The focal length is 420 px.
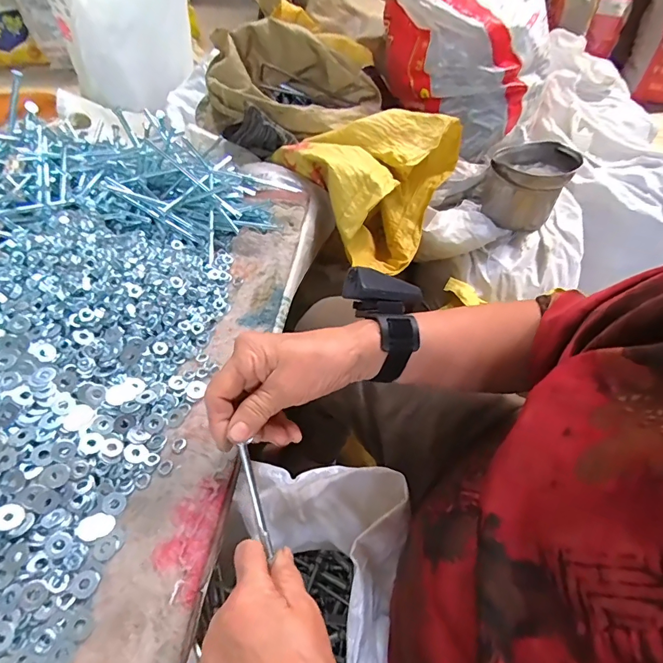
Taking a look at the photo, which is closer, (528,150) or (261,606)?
(261,606)

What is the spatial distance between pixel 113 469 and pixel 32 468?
2.38 inches

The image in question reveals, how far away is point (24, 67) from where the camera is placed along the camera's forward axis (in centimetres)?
212.2

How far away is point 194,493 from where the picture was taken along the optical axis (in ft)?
1.18

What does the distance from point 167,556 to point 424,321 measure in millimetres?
284

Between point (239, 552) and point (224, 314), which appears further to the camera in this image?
point (224, 314)

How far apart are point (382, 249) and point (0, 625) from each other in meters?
0.66

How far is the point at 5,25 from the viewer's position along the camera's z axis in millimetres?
1983

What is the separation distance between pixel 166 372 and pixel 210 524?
0.534 feet

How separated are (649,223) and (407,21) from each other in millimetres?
676

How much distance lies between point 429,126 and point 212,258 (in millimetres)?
394

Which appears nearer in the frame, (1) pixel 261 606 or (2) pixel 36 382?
(1) pixel 261 606

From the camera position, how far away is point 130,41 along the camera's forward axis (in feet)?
3.38

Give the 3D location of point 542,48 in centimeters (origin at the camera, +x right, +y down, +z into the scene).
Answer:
(39.5, -53.1, 77.8)

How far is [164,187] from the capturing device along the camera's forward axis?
59.0 cm

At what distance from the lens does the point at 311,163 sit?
602 millimetres

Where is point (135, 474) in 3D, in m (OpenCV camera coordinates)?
(-0.175, 0.127, 0.370)

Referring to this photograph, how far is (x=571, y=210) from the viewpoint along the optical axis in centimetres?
81.7

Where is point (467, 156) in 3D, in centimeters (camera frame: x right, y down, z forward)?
(28.3, -36.5, 86.4)

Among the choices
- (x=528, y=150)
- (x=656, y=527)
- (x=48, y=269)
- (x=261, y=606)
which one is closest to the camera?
(x=656, y=527)

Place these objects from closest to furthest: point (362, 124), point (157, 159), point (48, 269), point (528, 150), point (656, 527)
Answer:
point (656, 527), point (48, 269), point (157, 159), point (362, 124), point (528, 150)

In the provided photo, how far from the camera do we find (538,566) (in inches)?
8.88

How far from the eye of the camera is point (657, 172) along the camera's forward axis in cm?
90.6
